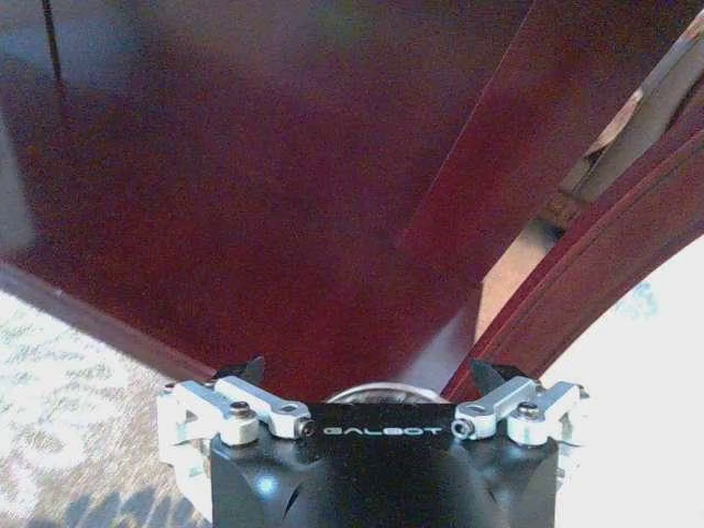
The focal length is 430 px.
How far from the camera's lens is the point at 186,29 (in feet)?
2.45

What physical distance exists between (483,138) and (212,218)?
480 mm

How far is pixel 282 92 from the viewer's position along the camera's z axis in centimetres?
75.4

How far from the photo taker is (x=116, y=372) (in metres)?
0.60

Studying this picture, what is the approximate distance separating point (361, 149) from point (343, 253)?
19.2 centimetres

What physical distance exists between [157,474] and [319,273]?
1.257 ft

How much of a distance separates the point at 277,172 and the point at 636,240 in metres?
0.63

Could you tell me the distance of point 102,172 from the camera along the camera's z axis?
76.2cm

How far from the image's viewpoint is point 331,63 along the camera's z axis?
70.2cm

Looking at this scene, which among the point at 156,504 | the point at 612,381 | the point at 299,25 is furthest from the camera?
the point at 612,381

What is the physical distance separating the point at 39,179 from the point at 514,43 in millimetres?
776

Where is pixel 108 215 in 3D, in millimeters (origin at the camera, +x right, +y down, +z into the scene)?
(-392, -86, 701)

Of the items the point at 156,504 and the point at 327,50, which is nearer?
the point at 156,504

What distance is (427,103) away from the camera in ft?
2.27

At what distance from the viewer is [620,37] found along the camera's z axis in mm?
563

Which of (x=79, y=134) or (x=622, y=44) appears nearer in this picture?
(x=622, y=44)

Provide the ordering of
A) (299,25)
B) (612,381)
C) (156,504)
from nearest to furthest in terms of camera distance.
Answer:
(156,504), (299,25), (612,381)

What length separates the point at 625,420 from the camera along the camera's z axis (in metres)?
0.84

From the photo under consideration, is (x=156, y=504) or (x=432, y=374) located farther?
(x=432, y=374)

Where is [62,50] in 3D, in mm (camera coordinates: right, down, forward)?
(-566, -432, 846)

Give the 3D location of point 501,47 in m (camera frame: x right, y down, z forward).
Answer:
(0.221, -0.316, 0.614)

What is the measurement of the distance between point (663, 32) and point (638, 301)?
79.2 centimetres

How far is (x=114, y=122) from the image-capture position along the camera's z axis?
847 millimetres
